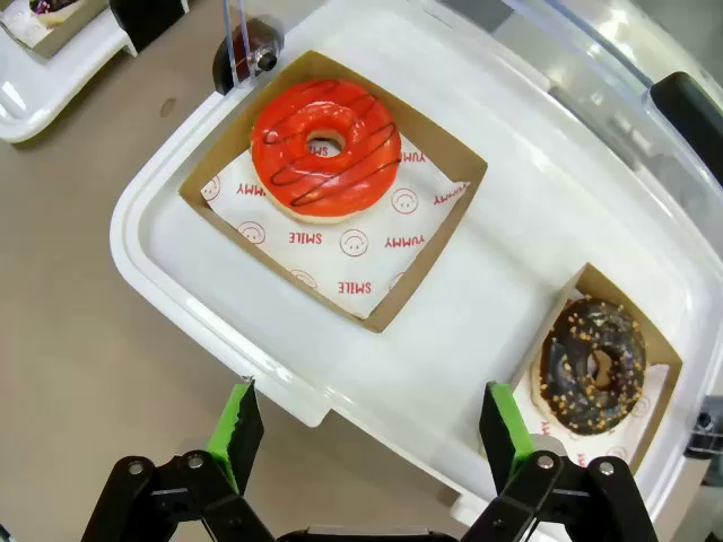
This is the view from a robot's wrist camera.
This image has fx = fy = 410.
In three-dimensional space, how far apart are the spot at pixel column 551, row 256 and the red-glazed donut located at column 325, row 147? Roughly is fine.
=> 0.17 m
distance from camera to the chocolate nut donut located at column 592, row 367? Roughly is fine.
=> 0.24 m
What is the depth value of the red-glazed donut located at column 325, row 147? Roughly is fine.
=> 0.25 m
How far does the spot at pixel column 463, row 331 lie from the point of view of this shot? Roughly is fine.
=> 0.26 m
